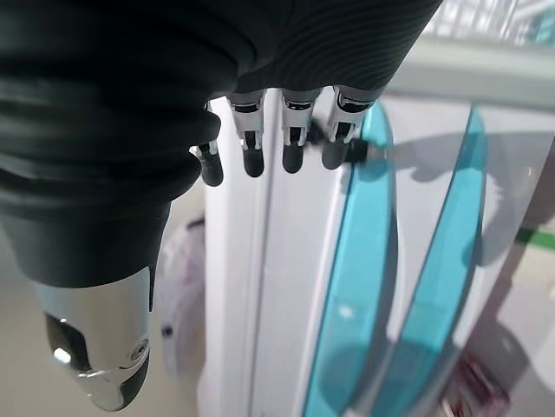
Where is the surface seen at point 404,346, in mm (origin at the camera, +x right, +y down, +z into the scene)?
(133, 136, 269)

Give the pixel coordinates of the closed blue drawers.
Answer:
(373, 261)

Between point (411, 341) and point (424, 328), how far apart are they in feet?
0.069

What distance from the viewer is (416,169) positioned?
19.3 centimetres

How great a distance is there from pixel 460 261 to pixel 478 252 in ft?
0.048

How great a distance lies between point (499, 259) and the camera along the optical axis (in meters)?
0.218

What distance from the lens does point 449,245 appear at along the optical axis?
0.215 metres

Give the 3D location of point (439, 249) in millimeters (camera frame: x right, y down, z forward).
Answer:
(137, 31, 218)

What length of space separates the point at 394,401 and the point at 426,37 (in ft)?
1.216

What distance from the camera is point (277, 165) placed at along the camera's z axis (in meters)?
0.202

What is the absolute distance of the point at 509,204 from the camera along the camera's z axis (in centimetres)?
20.0

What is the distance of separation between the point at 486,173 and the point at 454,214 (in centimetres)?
3.6

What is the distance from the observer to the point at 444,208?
0.667ft

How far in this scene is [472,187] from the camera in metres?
0.195

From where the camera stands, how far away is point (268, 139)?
0.633 ft
